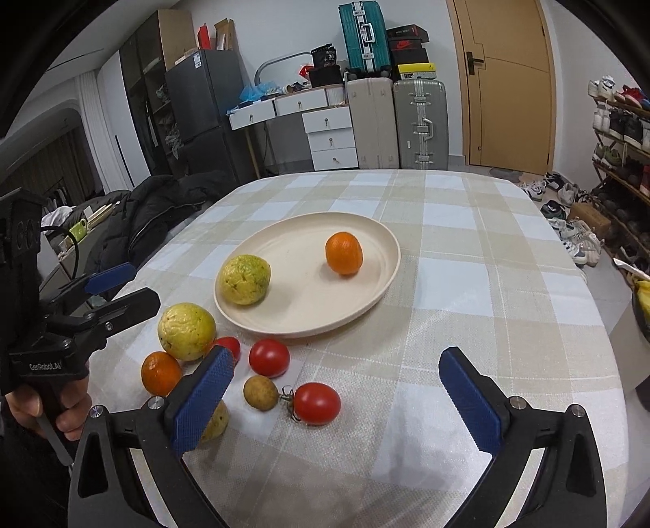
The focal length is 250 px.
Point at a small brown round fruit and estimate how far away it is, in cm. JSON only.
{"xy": [260, 391], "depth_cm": 15.8}
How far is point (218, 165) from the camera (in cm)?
199.0
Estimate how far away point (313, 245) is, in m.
0.319
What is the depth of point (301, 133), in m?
1.985
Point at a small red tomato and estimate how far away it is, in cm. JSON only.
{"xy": [269, 356], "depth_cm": 17.7}
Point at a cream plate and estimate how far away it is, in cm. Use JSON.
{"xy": [308, 299], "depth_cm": 24.7}
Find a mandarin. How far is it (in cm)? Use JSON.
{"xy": [344, 254], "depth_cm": 24.7}
